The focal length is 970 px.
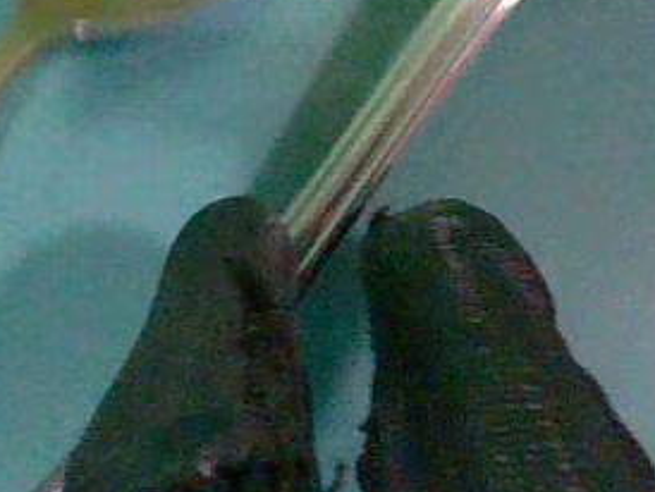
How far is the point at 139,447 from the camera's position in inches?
2.63

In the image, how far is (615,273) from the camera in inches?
4.17

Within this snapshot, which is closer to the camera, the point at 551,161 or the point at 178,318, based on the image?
the point at 178,318

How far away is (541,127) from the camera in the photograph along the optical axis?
10.7 cm

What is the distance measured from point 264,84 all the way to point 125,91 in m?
0.02

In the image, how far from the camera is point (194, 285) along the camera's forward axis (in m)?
0.08

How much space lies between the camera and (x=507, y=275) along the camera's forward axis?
0.272 ft

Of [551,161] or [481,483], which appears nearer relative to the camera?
[481,483]

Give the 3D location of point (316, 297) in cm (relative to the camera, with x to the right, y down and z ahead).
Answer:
(-0.1, 0.5, 10.5)

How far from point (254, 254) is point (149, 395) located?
0.068 ft

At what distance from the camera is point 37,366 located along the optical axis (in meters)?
0.11

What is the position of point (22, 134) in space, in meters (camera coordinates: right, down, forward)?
(-0.037, -0.013, 0.115)

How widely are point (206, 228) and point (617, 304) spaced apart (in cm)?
4.5

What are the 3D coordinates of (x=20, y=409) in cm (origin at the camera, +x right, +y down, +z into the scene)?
(-3.5, 1.9, 11.0)

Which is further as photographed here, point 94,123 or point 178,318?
point 94,123

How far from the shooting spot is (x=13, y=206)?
0.11m

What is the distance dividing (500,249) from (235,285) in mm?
23

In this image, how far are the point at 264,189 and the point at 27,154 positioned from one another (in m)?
0.03

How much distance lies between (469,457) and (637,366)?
0.04m

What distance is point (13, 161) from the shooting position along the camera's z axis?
115 millimetres

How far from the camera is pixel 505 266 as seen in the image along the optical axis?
0.276 feet
